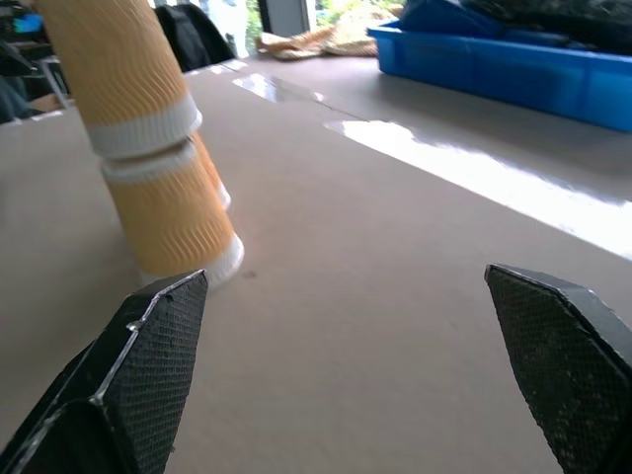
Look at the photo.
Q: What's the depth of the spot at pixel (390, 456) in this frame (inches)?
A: Close to 6.0 inches.
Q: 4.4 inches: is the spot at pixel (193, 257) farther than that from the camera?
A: Yes
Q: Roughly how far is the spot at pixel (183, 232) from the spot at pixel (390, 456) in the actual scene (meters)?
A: Around 0.163 meters, point to point.
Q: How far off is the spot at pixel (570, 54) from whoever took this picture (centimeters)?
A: Its depth is about 33.2 centimeters.
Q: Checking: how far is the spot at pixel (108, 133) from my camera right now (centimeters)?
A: About 20.2 centimeters from the camera.
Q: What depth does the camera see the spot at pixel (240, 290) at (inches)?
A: About 9.5 inches.
